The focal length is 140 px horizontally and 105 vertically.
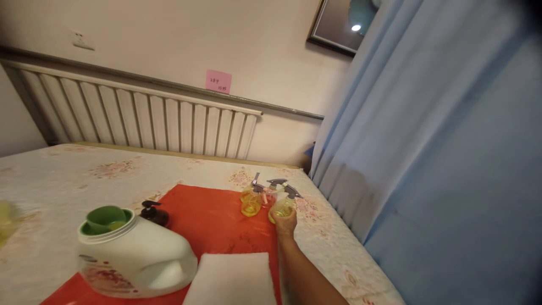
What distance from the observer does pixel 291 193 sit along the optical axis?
0.48 m

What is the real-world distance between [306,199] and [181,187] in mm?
650

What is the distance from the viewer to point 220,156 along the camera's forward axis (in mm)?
1122

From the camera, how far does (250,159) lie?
3.918 feet

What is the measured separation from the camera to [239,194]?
25.80 inches

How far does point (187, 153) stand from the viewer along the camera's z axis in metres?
1.06

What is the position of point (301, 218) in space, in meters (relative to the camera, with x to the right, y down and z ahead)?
(0.142, 0.393, 0.615)

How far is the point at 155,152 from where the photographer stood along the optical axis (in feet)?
3.14

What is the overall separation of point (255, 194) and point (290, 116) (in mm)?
760

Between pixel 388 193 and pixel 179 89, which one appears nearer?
pixel 388 193

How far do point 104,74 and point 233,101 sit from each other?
2.150 ft

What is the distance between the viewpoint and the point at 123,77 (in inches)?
28.85

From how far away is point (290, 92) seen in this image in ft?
3.52

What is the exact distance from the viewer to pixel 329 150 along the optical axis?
2.704ft

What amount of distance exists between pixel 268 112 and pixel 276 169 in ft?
1.84

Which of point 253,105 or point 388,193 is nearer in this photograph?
point 388,193

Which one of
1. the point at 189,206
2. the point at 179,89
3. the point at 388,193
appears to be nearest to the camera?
the point at 388,193

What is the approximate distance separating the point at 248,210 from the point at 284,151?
2.471 feet

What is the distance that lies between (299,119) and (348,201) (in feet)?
2.48

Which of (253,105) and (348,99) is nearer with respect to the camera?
(348,99)

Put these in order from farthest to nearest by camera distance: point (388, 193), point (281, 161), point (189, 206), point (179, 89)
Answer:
point (281, 161)
point (179, 89)
point (189, 206)
point (388, 193)

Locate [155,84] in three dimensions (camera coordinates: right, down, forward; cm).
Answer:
(-64.5, -51.1, 76.2)

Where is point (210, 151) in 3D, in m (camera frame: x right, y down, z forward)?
(-0.475, -0.010, 1.086)
